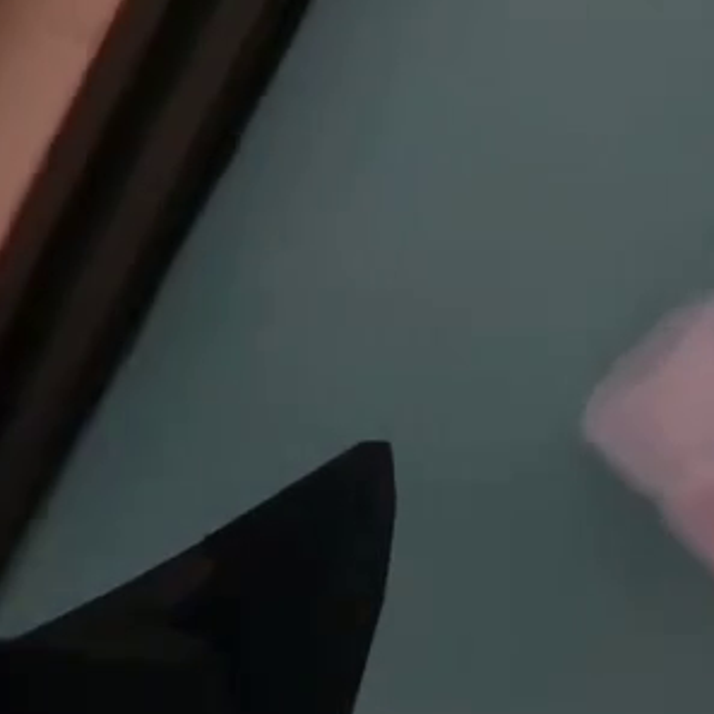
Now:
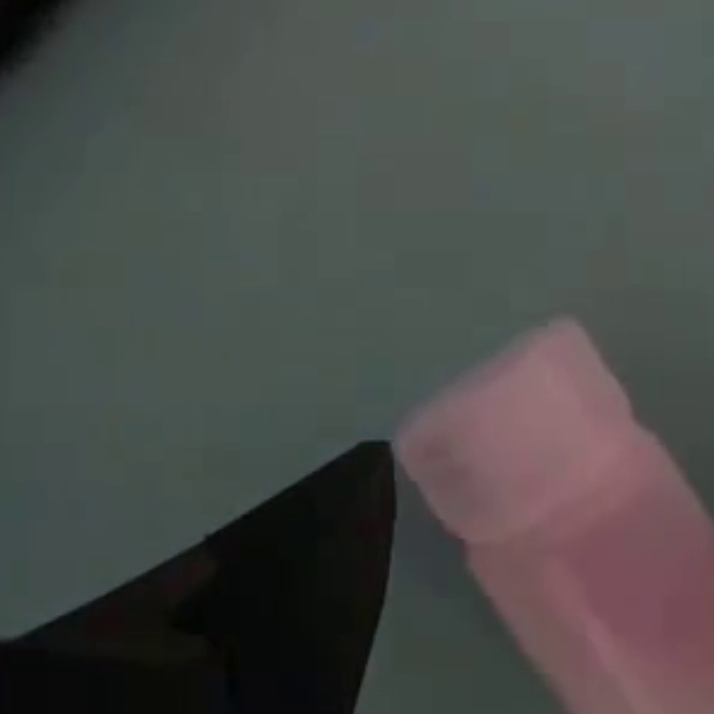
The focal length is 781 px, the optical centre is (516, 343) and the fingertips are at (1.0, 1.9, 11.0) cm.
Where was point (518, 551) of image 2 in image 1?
[710, 501]
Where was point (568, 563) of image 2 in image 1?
out of view
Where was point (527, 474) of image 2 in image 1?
[705, 440]
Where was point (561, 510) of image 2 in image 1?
out of view
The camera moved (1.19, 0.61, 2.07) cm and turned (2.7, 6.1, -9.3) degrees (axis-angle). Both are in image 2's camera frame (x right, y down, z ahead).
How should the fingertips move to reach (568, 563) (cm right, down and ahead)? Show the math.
Same point in image 1: out of view, so can't triangulate
Depth ≈ 11.2 cm
Right of the camera = (x − centre x) × depth / focal length = (568 − 516) × 11.2 / 781 = 0.7 cm
Down from the camera = (y − centre y) × depth / focal length = (563 − 343) × 11.2 / 781 = 3.2 cm
From the fingertips = (right, down, depth) − fingertips = (0.7, 3.2, 11.2) − (1.0, 1.9, 11.0) = (-0.3, 1.3, 0.2) cm
Would the fingertips close on that exact spot? maybe
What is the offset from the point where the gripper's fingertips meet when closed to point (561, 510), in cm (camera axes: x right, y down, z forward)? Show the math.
Same point in image 1: out of view, so can't triangulate
Depth ≈ 11.3 cm
Right of the camera = (x − centre x) × depth / focal length = (561 − 516) × 11.3 / 781 = 0.7 cm
Down from the camera = (y − centre y) × depth / focal length = (510 − 343) × 11.3 / 781 = 2.4 cm
From the fingertips = (right, down, depth) − fingertips = (0.7, 2.4, 11.3) − (1.0, 1.9, 11.0) = (-0.3, 0.5, 0.3) cm
Would the fingertips close on that exact spot? yes
